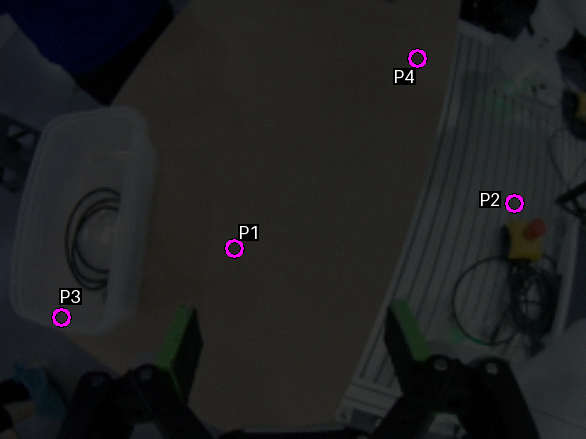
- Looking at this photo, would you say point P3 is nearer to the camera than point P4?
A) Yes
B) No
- A
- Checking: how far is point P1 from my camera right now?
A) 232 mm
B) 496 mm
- B
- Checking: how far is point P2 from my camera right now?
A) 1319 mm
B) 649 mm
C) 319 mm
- B
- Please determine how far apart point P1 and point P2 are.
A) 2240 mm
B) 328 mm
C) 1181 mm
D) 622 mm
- D
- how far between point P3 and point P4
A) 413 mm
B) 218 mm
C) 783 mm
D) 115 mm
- C
